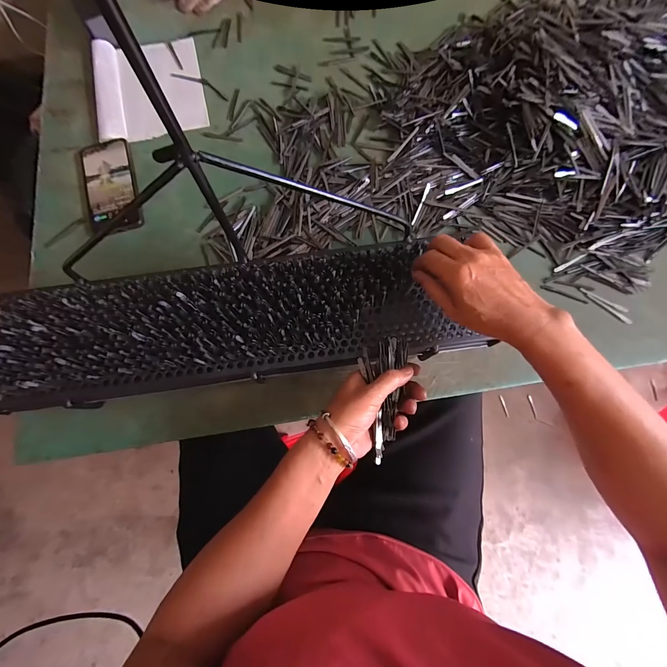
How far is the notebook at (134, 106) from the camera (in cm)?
53.0
